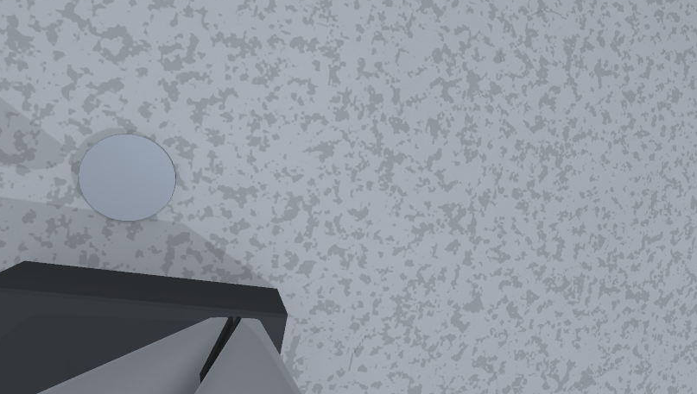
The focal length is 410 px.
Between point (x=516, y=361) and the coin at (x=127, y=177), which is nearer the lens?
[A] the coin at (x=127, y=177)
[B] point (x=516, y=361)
A
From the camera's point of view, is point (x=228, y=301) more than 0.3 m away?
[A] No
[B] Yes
A
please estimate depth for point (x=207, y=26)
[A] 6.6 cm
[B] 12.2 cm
B
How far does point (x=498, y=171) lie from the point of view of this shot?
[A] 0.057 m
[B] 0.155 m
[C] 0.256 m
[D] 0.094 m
B
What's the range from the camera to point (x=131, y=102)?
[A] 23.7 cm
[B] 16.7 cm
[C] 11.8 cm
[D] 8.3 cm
C
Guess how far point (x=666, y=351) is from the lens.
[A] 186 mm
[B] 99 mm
A
